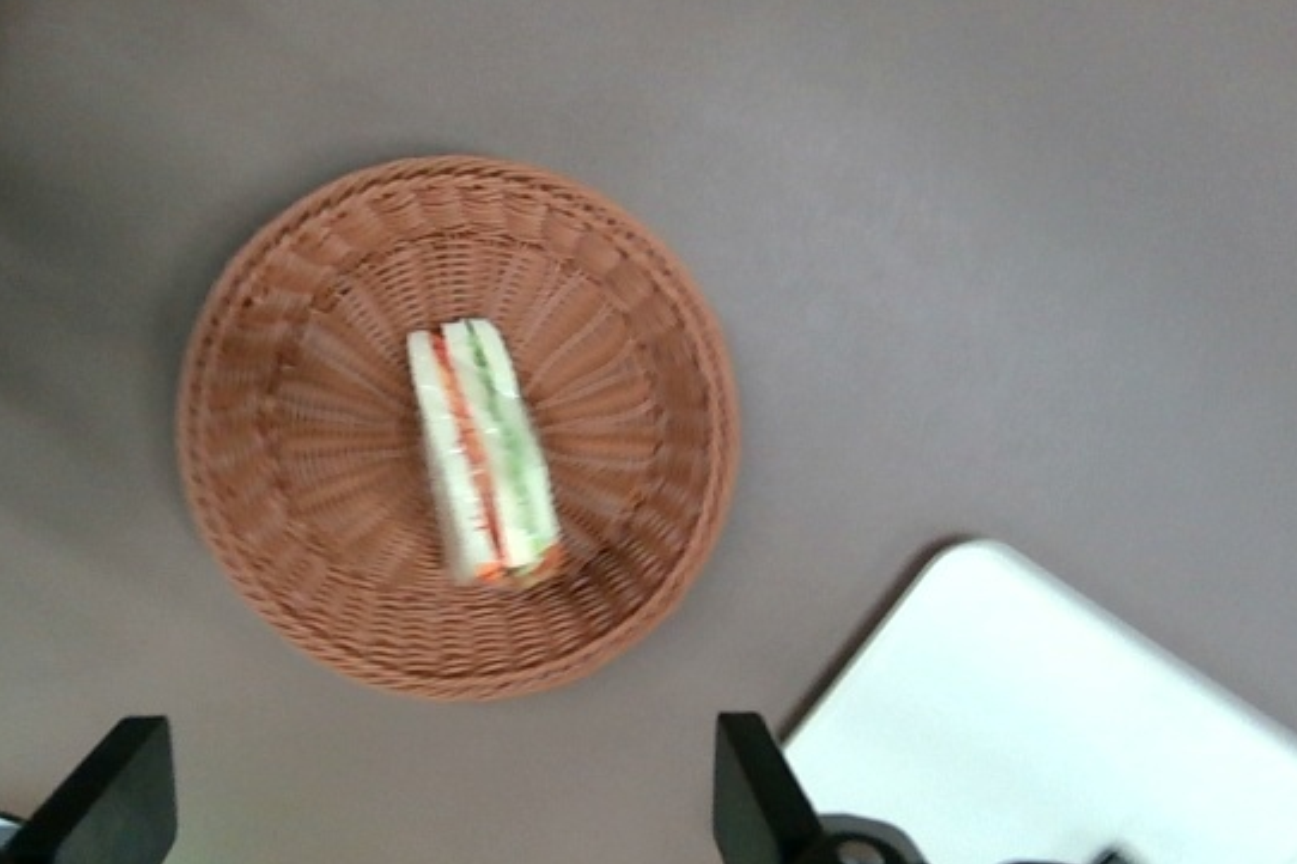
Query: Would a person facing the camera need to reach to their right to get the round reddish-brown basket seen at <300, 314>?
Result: yes
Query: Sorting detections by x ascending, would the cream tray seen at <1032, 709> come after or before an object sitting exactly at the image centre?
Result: after
